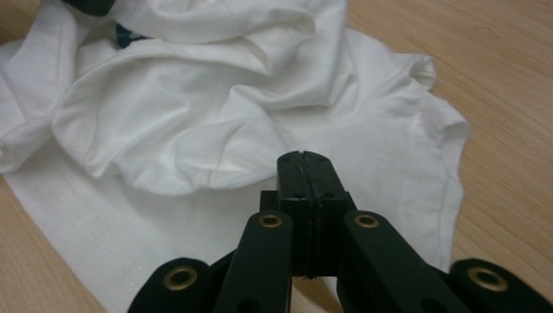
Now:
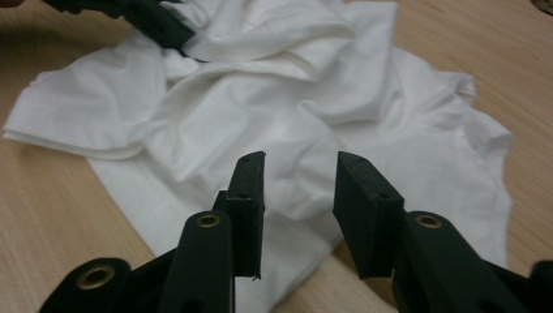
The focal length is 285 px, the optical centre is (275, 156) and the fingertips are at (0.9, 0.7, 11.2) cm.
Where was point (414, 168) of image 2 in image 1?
[362, 157]
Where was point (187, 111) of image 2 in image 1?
[109, 96]
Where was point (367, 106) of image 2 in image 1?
[312, 91]
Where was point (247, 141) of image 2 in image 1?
[175, 128]
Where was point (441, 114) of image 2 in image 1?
[396, 99]
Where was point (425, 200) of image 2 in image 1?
[371, 191]
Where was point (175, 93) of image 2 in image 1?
[95, 74]
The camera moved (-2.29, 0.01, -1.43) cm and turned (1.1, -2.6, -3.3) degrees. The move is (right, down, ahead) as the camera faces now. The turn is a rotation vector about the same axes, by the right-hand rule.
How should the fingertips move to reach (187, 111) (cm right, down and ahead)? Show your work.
Same point in image 1: (109, 96)
Lens distortion: small
Corrected for the turn = (109, 96) rotated by (-1.1, 2.6, 3.3) degrees = (130, 94)
Shift in x = 130 - 187 = -57 px
Pixels from centre = 130 - 275 = -145 px
Depth = (focal length · move right - pixels from centre · move ahead) / shift = (285 · (-2.29) - (-145) · (-1.43)) / (-57) = (-652.65 - 207.35) / (-57) = -860 / (-57) = 15.1 cm
Right of the camera = (x - centre x) · depth / focal length = (187 - 275) · 15.1 / 285 = -4.7 cm
Down from the camera = (y - centre y) · depth / focal length = (111 - 156) · 15.1 / 285 = -2.4 cm
From the fingertips = (right, down, depth) - fingertips = (-4.7, -2.4, 15.1) - (0.9, 0.7, 11.2) = (-5.6, -3.1, 3.9) cm
Would closing now pinch that exact spot? no
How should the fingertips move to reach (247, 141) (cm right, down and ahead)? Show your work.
Same point in image 1: (175, 128)
Lens distortion: small
Corrected for the turn = (175, 128) rotated by (-1.1, 2.6, 3.3) degrees = (191, 129)
Shift in x = 191 - 247 = -56 px
Pixels from centre = 191 - 275 = -84 px
Depth = (focal length · move right - pixels from centre · move ahead) / shift = (285 · (-2.29) - (-84) · (-1.43)) / (-56) = (-652.65 - 120.12) / (-56) = -772.77 / (-56) = 13.8 cm
Right of the camera = (x - centre x) · depth / focal length = (247 - 275) · 13.8 / 285 = -1.4 cm
Down from the camera = (y - centre y) · depth / focal length = (141 - 156) · 13.8 / 285 = -0.7 cm
From the fingertips = (right, down, depth) - fingertips = (-1.4, -0.7, 13.8) - (0.9, 0.7, 11.2) = (-2.3, -1.4, 2.6) cm
Would closing now pinch that exact spot? no
